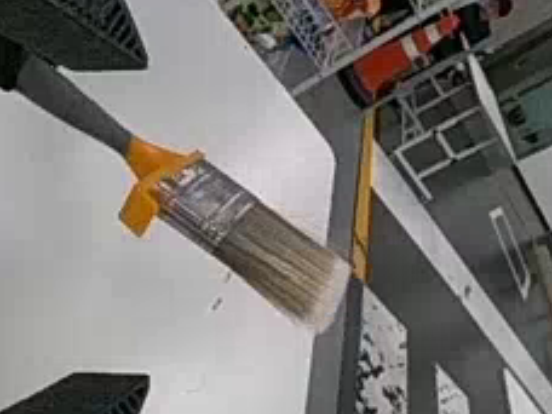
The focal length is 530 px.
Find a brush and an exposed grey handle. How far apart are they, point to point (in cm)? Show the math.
Brush: pixel (185, 192), depth ≈ 22.5 cm
Exposed grey handle: pixel (47, 88), depth ≈ 23.1 cm
Difference in the image plane ≈ 7.8 cm
Depth difference = 23.1 - 22.5 = 0.6 cm
Straight-line distance = sqrt(difference in the image plane^2 + depth difference^2) = sqrt(7.8^2 + 0.6^2) = 7.8 cm
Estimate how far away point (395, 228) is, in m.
3.225
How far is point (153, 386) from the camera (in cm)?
38.4
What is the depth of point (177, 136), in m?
0.535
